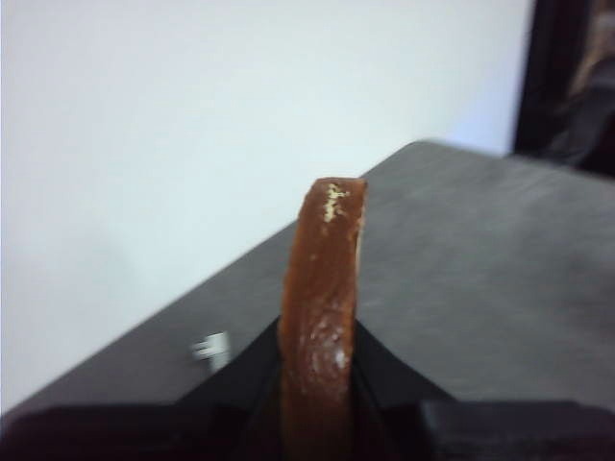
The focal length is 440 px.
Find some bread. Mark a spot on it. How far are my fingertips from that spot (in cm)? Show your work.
Where the fingertips would meet: pixel (314, 319), depth: about 13.3 cm
Bread: pixel (321, 288), depth: about 9.2 cm
Forward = object depth - fingertip depth = 9.2 - 13.3 = -4.1 cm
Right of the fingertips: about 0.2 cm
Down from the fingertips: about -1.5 cm
Total distance = sqrt(forward^2 + right^2 + down^2) = sqrt((-4.1)^2 + 0.2^2 + (-1.5)^2) = 4.4 cm
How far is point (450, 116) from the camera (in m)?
1.23
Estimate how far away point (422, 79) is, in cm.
106.5
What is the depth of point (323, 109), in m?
0.86
